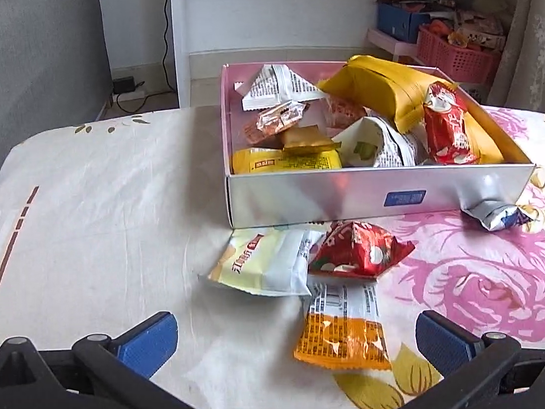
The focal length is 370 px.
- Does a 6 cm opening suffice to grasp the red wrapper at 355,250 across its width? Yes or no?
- yes
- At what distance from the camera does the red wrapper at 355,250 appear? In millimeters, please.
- Roughly 208 mm from the viewpoint.
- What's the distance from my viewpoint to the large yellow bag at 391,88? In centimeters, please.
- Approximately 27 cm.
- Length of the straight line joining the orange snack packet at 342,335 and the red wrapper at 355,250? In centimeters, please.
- Somewhere around 5 cm.
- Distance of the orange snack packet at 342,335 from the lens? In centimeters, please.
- Approximately 19 cm.
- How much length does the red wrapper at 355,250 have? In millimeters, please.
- Roughly 54 mm.
